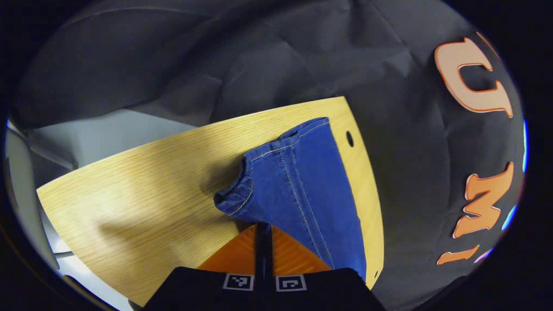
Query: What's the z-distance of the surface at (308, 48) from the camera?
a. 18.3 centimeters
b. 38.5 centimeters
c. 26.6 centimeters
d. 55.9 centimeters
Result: d.
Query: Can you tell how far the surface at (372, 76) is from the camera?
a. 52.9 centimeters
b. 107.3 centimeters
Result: a.
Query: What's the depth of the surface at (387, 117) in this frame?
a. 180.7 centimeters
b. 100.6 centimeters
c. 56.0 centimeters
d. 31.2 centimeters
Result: c.
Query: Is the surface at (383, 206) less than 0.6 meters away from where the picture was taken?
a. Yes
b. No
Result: b.
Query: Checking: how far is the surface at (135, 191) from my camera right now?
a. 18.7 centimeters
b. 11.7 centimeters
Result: b.
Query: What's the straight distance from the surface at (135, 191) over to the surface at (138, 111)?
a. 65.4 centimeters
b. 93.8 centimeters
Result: b.
